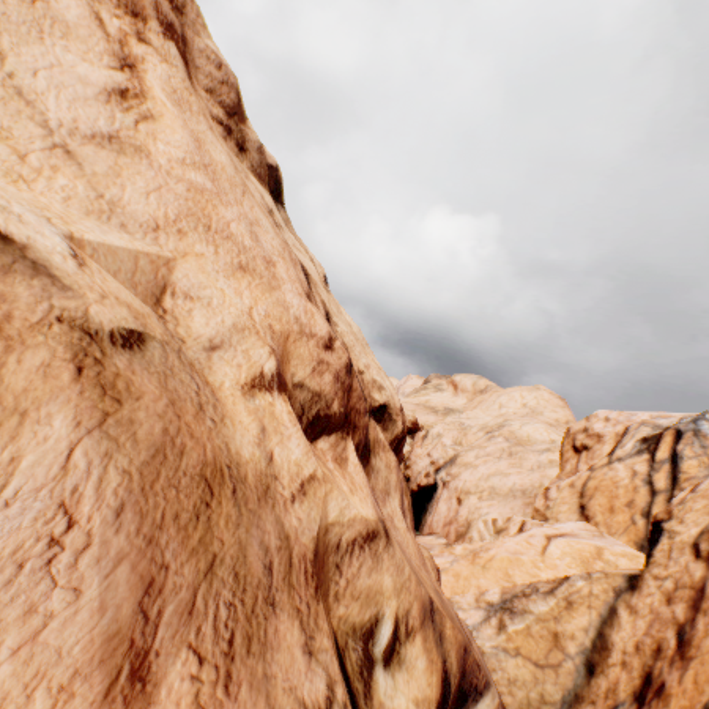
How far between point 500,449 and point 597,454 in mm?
7796

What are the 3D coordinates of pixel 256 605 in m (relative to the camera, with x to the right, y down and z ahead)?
(-0.62, 1.58, 3.17)

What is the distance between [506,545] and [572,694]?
31.1 ft

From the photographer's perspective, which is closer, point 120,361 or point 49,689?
point 49,689

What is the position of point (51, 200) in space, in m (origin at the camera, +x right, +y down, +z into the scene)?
(-2.20, -1.11, 3.61)

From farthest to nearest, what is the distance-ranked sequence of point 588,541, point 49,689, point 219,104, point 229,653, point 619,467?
point 619,467 → point 588,541 → point 219,104 → point 229,653 → point 49,689

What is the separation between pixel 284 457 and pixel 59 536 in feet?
7.50

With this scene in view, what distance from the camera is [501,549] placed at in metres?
23.8

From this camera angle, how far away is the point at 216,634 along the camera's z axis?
2801 mm

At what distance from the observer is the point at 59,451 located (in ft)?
7.48

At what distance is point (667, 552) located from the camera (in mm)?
14865

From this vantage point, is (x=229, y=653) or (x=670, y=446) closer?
(x=229, y=653)

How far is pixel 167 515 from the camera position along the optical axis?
8.96ft

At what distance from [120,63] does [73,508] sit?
491cm

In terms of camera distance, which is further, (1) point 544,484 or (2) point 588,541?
(1) point 544,484

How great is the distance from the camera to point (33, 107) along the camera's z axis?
393 centimetres

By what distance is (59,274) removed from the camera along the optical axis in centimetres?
281

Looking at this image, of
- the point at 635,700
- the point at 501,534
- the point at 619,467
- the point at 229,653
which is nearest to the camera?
the point at 229,653

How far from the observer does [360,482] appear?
5.70m

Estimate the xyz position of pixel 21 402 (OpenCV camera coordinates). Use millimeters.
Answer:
(-1515, 218, 2270)

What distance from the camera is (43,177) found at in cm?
369

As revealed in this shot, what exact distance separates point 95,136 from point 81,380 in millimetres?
2846

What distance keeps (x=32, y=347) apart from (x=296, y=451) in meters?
2.53
